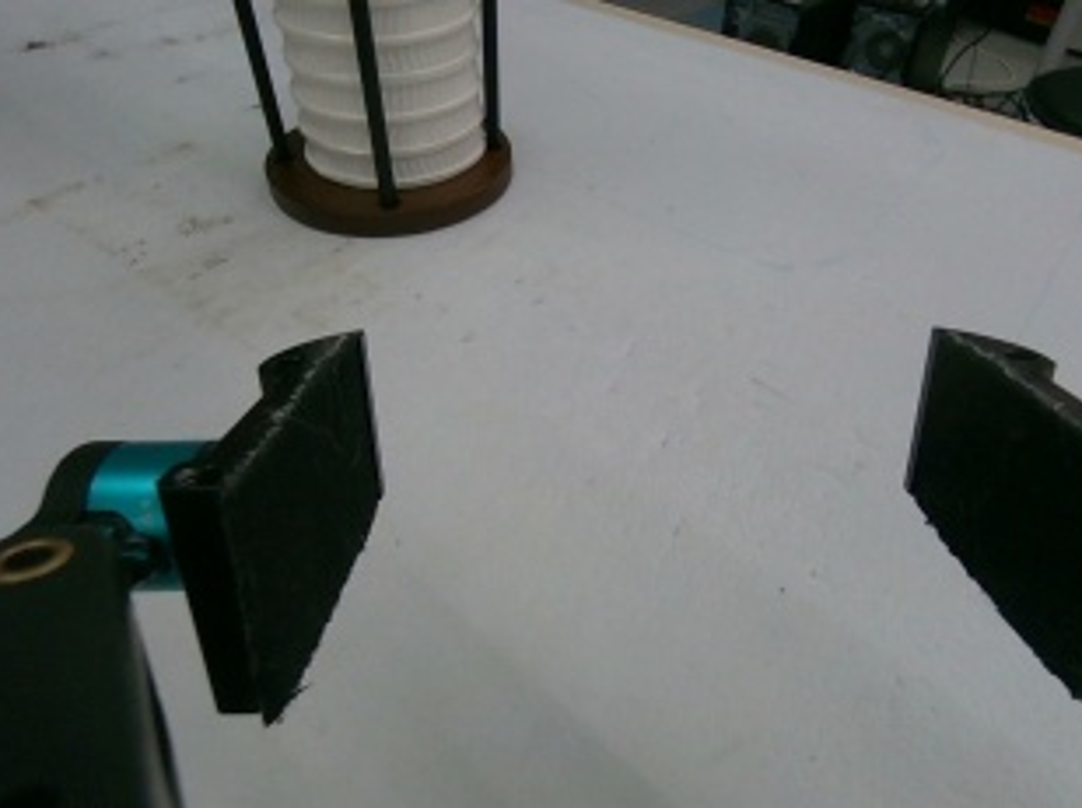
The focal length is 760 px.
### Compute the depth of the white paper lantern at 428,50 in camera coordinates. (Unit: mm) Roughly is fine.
About 282 mm.

